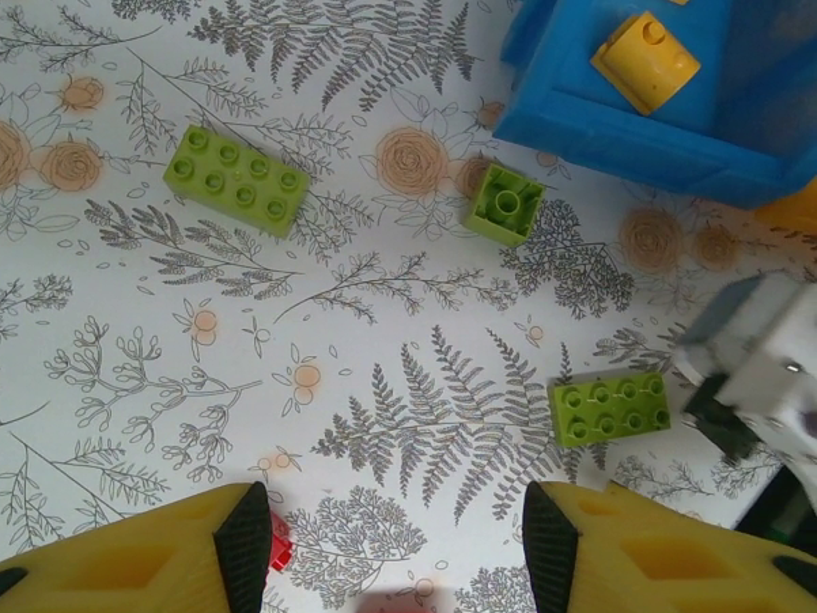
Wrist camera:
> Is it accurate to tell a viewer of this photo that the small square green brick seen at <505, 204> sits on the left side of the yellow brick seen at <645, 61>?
yes
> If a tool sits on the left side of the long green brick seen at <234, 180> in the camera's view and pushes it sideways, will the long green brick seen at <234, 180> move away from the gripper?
no
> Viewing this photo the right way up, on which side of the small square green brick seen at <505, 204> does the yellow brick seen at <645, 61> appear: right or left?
right
